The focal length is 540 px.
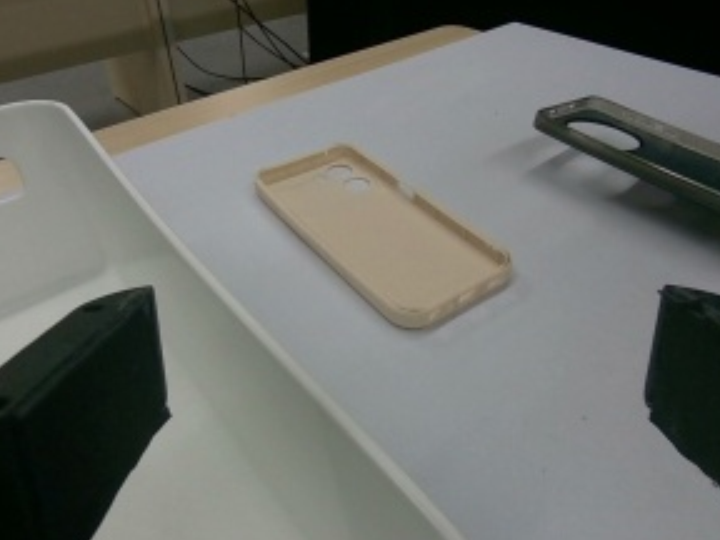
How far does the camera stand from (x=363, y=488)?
0.409ft

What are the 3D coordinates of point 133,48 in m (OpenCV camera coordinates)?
(-0.661, -0.647, 1.580)

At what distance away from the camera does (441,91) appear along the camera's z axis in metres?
0.496

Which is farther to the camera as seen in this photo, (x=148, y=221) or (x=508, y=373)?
(x=508, y=373)

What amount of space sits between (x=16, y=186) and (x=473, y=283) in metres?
0.351

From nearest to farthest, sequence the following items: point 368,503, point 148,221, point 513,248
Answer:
point 368,503 < point 148,221 < point 513,248

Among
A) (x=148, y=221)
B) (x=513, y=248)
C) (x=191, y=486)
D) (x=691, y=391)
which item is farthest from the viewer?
(x=513, y=248)

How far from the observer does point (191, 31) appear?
65.05 inches

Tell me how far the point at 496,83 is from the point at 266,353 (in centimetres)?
44.7

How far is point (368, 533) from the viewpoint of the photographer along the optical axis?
0.135 m

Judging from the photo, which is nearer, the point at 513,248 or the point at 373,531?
the point at 373,531

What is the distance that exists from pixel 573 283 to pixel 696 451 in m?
0.220

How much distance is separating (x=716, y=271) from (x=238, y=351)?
0.911 feet

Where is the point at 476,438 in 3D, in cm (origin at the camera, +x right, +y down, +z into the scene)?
(4.7, 6.9, 22.1)

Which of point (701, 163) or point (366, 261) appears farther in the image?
point (701, 163)

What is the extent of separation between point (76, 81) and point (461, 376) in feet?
8.180

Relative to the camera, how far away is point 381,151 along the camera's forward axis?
40.7 centimetres

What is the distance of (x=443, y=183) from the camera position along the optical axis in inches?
14.64

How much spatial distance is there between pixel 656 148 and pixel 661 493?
0.776 ft

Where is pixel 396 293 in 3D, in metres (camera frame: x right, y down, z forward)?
(0.019, 0.012, 0.285)

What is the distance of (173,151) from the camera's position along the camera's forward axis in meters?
0.406

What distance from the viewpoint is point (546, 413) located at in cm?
23.0

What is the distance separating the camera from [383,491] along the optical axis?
11.5cm
